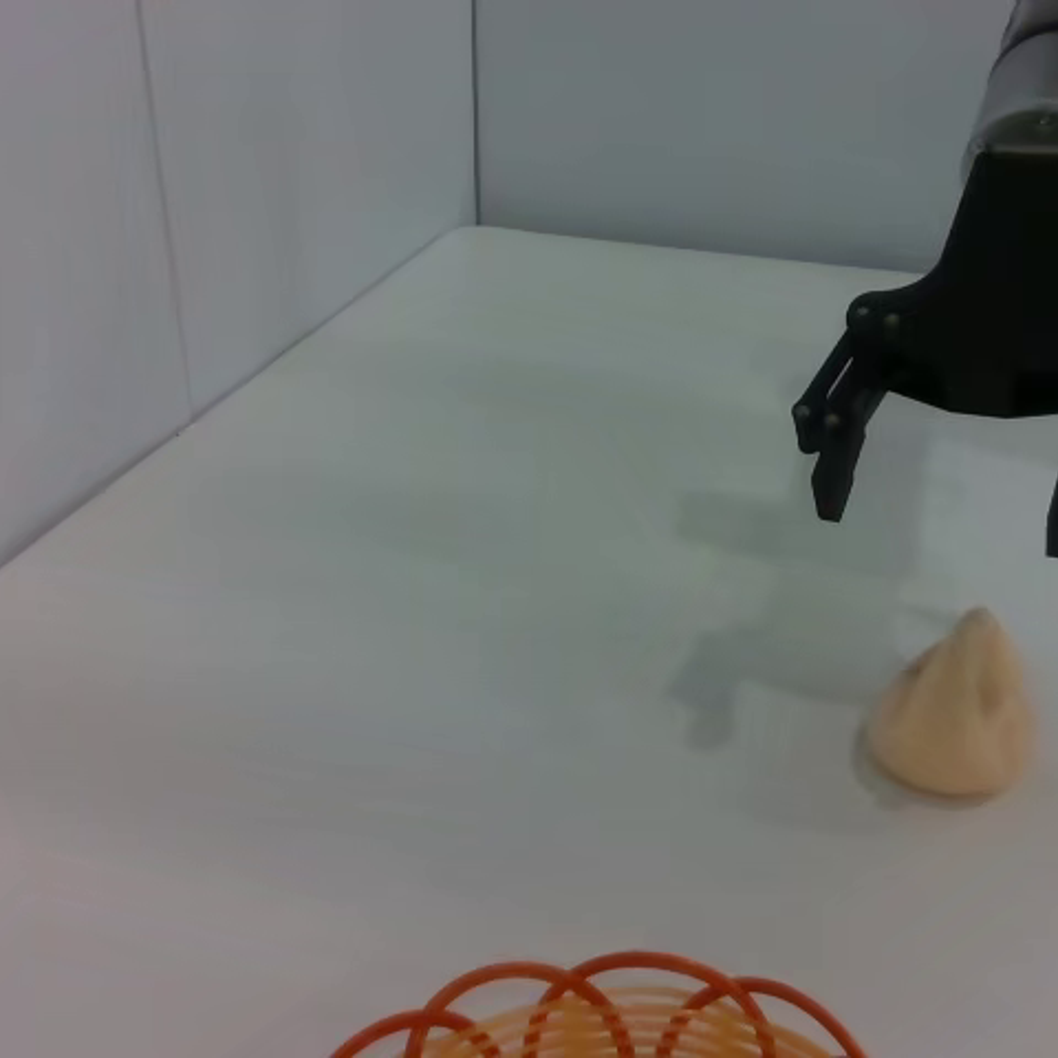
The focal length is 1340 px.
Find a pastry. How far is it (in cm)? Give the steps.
Position in the image: (953, 710)
Endpoints: (909, 664), (1017, 783)
Size in pixels = √((1017 - 909)² + (783 - 664)²) = 161 px
Real size ≈ 5.6 cm
Distance from the camera = focal length · real size / size in pixels = 1340 · 5.6 / 161 = 46.6 cm
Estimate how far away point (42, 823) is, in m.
0.436
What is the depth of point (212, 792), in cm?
45.1
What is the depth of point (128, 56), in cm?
59.2
